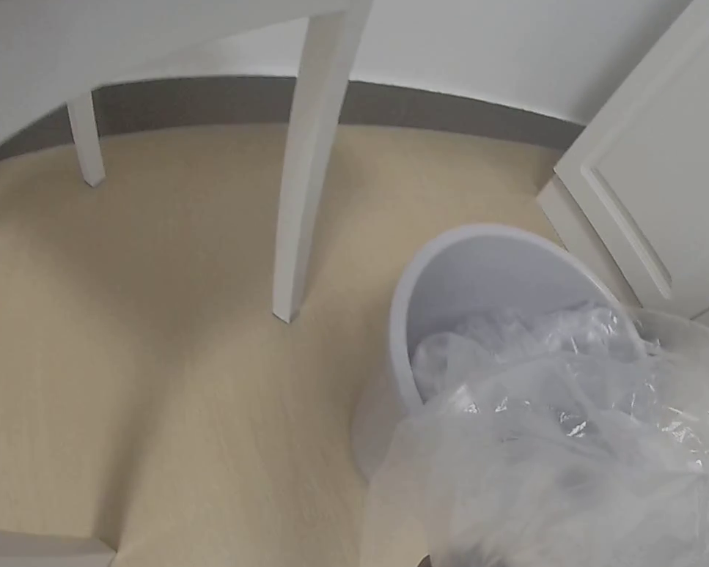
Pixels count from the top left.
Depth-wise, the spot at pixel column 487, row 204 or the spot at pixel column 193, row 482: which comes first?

Looks like the spot at pixel column 193, row 482.

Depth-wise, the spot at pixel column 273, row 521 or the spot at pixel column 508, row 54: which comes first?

Looks like the spot at pixel column 273, row 521.

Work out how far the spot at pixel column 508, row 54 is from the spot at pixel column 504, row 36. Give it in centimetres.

I get 5 centimeters.

